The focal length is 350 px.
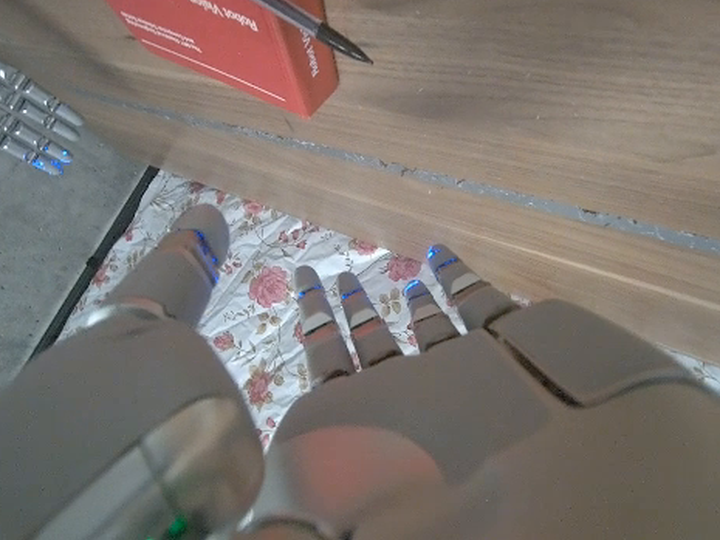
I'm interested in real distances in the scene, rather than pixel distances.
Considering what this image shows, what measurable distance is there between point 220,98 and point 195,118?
0.364 feet

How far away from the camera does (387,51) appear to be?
0.23 metres

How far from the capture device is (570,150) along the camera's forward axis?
22.9cm

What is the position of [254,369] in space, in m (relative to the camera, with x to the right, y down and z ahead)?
(-0.192, 0.168, 0.648)

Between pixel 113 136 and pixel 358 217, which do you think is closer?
pixel 358 217

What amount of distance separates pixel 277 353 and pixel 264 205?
0.30m

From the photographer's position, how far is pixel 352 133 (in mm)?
340

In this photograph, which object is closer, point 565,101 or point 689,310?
point 565,101

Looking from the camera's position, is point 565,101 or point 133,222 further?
point 133,222

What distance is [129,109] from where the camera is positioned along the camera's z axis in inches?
23.54

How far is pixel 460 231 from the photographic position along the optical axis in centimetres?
41.7

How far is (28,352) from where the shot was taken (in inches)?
34.82

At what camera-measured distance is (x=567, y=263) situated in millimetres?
365

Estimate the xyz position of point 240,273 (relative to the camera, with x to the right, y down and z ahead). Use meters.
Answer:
(-0.241, 0.006, 0.724)

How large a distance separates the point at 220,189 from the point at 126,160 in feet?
1.09

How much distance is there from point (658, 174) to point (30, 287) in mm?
1162

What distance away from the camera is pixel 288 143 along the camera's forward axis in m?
0.42

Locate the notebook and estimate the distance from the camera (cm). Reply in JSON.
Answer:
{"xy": [223, 44], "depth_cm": 24.2}
